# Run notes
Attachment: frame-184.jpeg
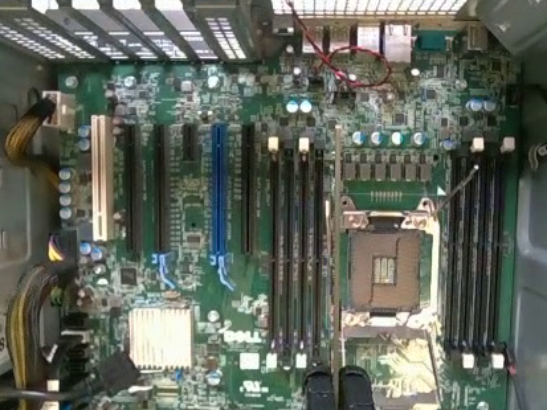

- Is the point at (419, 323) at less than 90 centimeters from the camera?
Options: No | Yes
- Yes
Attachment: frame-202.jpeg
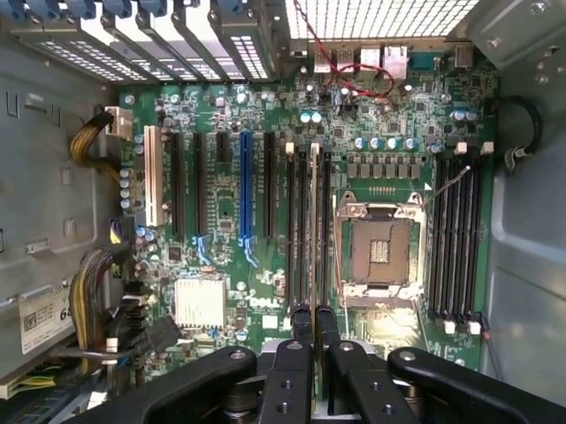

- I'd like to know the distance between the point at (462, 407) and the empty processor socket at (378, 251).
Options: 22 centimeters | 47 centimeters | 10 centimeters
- 22 centimeters
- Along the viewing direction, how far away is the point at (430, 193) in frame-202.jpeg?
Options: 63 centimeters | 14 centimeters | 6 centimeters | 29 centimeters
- 29 centimeters
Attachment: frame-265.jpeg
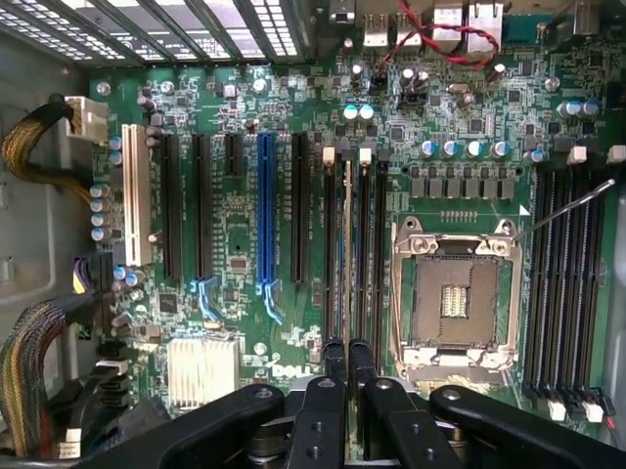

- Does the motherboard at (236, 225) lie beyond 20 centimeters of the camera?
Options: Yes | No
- Yes
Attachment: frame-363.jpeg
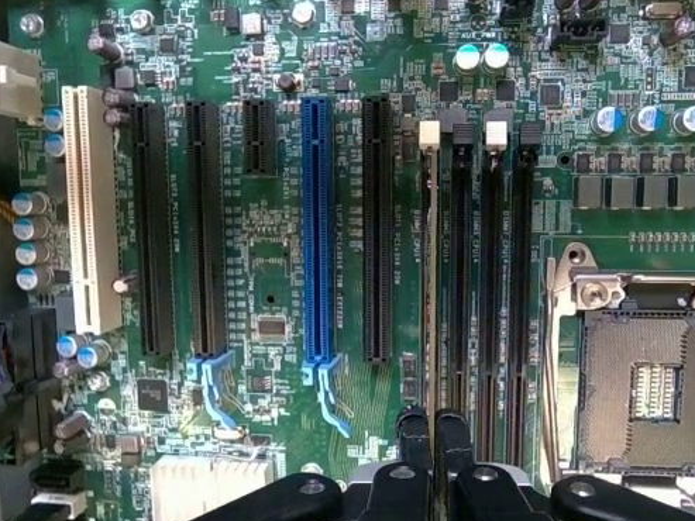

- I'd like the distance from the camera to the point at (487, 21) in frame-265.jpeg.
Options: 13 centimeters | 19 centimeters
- 19 centimeters
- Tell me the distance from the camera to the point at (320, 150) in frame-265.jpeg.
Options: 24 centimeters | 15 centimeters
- 24 centimeters
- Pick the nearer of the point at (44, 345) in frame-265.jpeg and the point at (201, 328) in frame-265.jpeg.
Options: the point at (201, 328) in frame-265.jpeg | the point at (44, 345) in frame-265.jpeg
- the point at (44, 345) in frame-265.jpeg
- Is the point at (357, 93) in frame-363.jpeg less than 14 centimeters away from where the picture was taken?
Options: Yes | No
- No
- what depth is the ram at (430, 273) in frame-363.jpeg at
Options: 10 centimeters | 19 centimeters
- 19 centimeters
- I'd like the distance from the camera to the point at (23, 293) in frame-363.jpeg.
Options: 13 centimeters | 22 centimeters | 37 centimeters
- 22 centimeters
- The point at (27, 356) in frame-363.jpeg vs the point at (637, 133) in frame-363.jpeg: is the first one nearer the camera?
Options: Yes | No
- No
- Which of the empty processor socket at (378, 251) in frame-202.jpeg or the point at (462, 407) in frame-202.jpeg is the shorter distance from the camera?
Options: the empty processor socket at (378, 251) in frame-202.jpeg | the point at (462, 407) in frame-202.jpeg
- the point at (462, 407) in frame-202.jpeg
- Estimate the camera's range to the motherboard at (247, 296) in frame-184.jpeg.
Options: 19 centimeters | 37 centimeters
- 37 centimeters
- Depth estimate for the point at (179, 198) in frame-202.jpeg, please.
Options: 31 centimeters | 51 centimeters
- 31 centimeters
